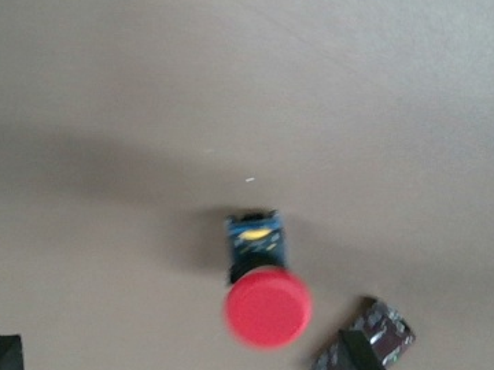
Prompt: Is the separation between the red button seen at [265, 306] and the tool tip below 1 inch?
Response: Nope.

